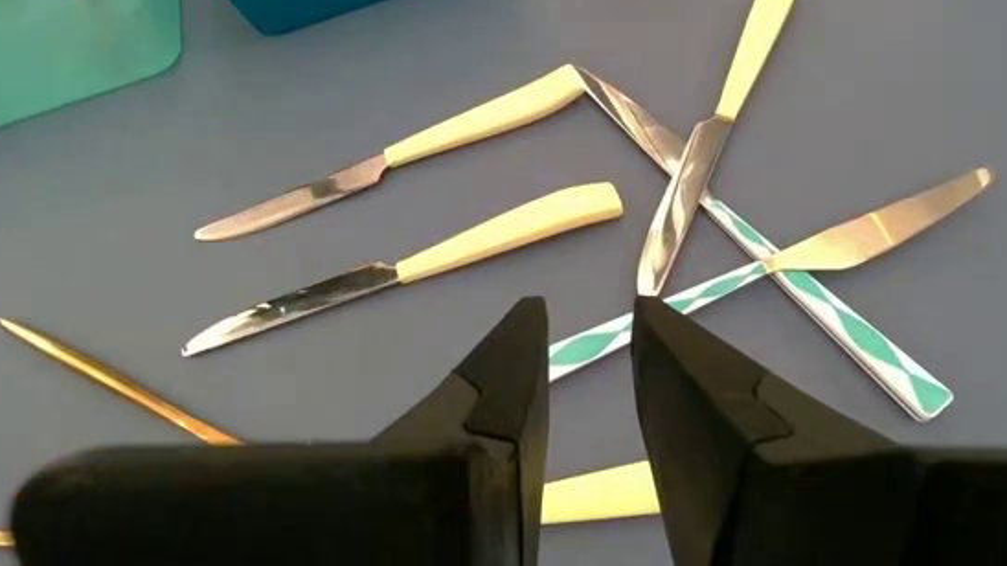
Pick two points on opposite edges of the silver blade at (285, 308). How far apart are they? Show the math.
Physical span ≈ 10.6 cm
Opposite edges: (183, 345), (394, 270)
Apparent span = √((394 - 183)² + (345 - 270)²) = 224 px
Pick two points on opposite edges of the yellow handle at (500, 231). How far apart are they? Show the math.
Physical span ≈ 10.8 cm
Opposite edges: (398, 264), (617, 195)
Apparent span = √((617 - 398)² + (264 - 195)²) = 230 px
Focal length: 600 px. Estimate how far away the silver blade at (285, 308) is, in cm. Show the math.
Distance = focal length · physical span / apparent span = 600 · 10.6 / 224 = 28.4 cm
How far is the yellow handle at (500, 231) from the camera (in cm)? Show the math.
Distance = focal length · physical span / apparent span = 600 · 10.8 / 230 = 28.2 cm
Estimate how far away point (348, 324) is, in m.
0.28
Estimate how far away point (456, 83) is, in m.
0.34
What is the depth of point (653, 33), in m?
0.34
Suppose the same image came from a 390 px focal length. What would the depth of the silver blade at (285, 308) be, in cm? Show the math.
Distance = focal length · physical span / apparent span = 390 · 10.6 / 224 = 18.5 cm
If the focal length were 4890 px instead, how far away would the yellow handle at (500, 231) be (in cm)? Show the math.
Distance = focal length · physical span / apparent span = 4890 · 10.8 / 230 = 229.6 cm
